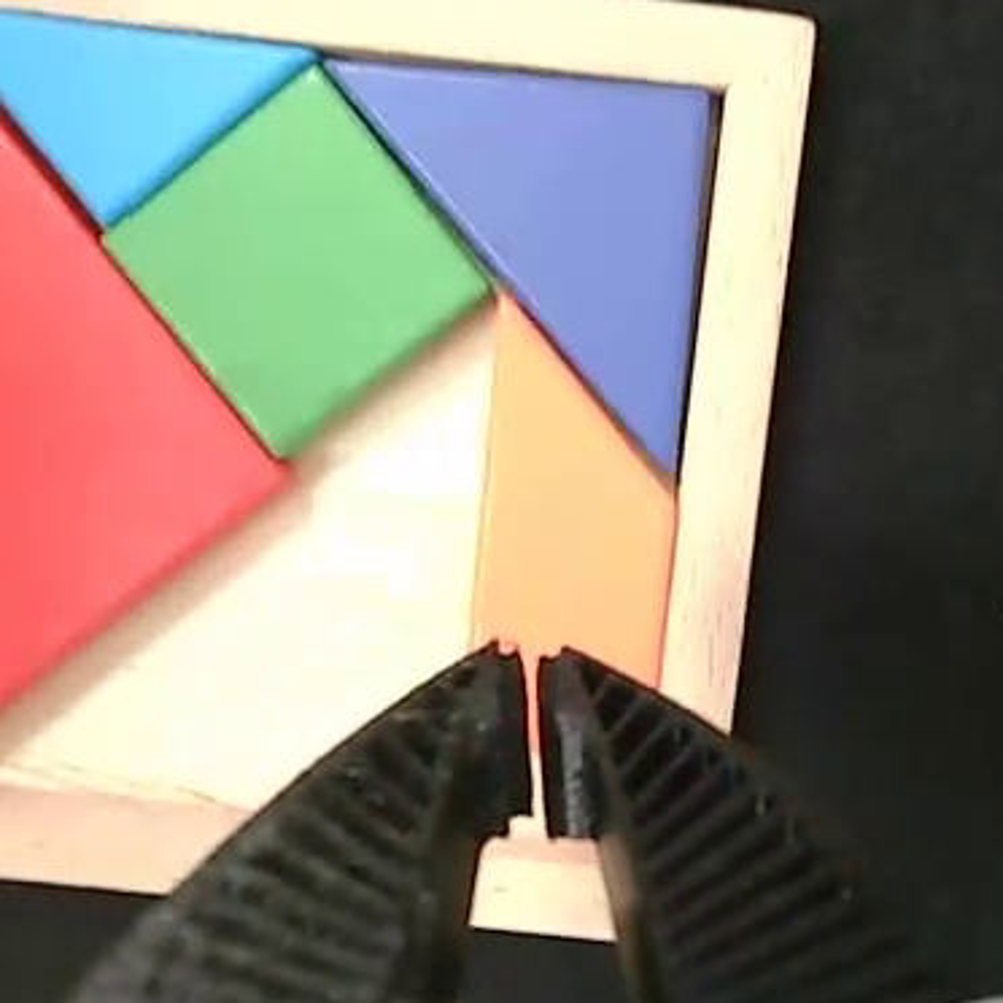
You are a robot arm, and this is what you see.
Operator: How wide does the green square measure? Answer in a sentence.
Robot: For the green square, the width is 3.6 cm.
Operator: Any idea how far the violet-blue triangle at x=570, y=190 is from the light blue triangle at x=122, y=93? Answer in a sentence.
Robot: Measured point to point, the violet-blue triangle at x=570, y=190 and the light blue triangle at x=122, y=93 are 5.9 cm apart.
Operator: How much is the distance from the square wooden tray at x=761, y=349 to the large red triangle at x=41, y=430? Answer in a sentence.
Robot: Measured point to point, the square wooden tray and the large red triangle at x=41, y=430 are 9.5 cm apart.
